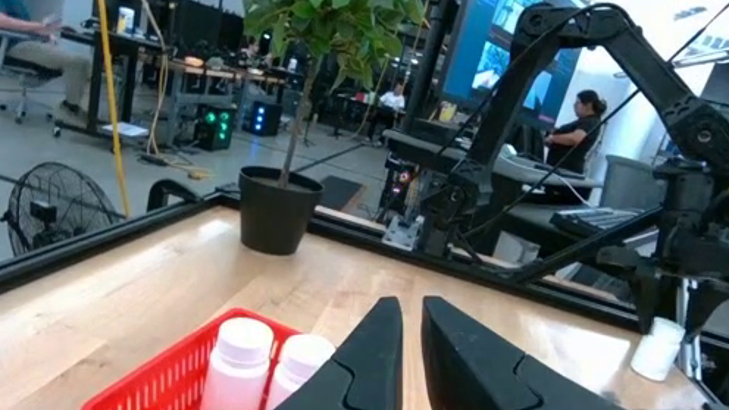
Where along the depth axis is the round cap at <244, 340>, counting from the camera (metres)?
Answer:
0.30
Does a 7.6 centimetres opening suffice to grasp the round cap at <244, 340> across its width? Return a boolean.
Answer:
True
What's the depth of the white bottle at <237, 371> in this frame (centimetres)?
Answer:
30
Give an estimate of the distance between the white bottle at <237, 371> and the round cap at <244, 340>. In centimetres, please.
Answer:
2
